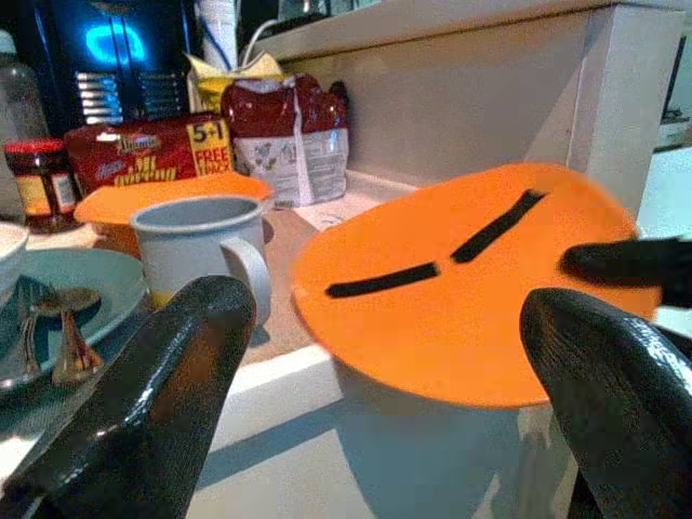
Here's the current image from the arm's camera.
camera range to point (348, 294): 306 millimetres
point (319, 106) camera depth: 583 millimetres
depth reading for point (190, 294): 80 millimetres
